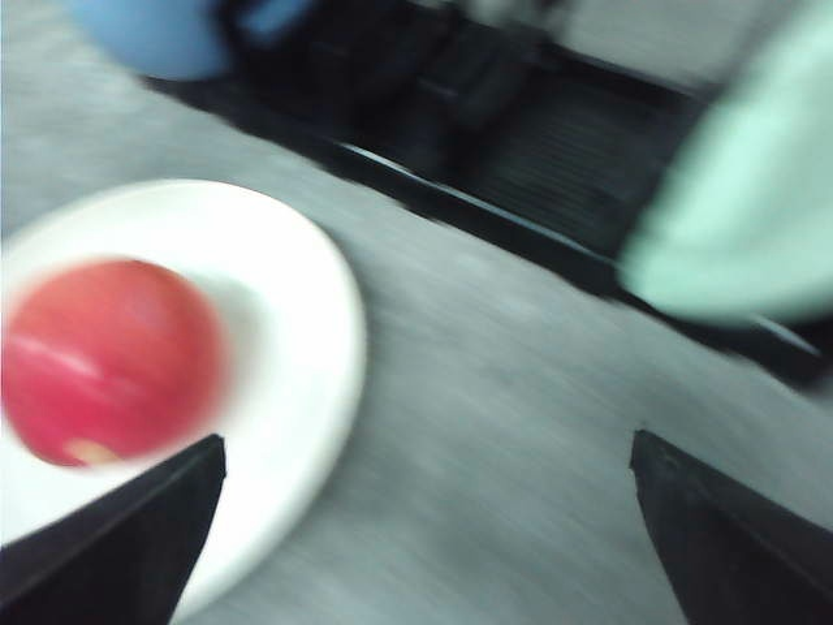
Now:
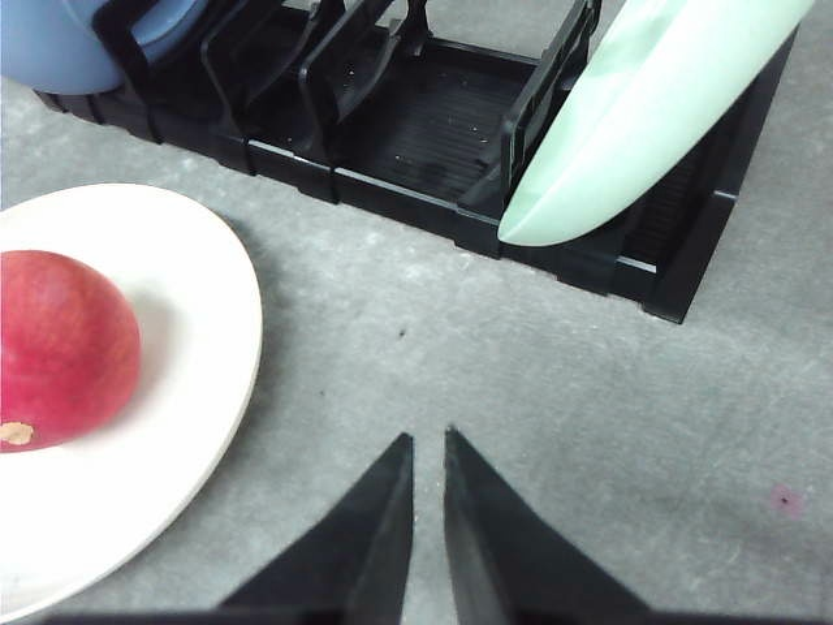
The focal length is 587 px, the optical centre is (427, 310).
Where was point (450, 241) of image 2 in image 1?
[562, 278]
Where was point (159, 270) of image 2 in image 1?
[250, 275]
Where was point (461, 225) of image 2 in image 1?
[578, 264]
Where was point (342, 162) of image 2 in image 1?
[454, 181]
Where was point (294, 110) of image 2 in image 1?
[402, 116]
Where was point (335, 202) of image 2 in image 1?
[441, 223]
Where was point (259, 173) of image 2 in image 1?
[363, 183]
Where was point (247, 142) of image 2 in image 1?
[353, 149]
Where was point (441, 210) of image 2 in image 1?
[562, 247]
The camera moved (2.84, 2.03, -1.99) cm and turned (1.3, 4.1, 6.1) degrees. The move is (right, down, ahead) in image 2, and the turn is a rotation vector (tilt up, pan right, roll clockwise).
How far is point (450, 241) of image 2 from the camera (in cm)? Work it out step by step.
Same point in image 1: (562, 278)
Lens distortion: small
Corrected for the turn = (562, 278) rotated by (-1.3, -4.1, -6.1) degrees = (515, 280)
Parallax in x = 515 - 450 = 65 px
Pixels from centre = 515 - 427 = 88 px
Depth = (focal length · move right - pixels from centre · move ahead) / parallax = (587 · 2.84 - 88 · (-1.99)) / 65 = (1667.08 - (-175.12)) / 65 = 1842.2 / 65 = 28.3 cm
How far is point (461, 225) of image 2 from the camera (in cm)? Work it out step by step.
Same point in image 1: (578, 264)
Lens distortion: small
Corrected for the turn = (578, 264) rotated by (-1.3, -4.1, -6.1) degrees = (529, 265)
Parallax in x = 529 - 461 = 68 px
Pixels from centre = 529 - 427 = 102 px
Depth = (focal length · move right - pixels from centre · move ahead) / parallax = (587 · 2.84 - 102 · (-1.99)) / 68 = (1667.08 - (-202.98)) / 68 = 1870.06 / 68 = 27.5 cm
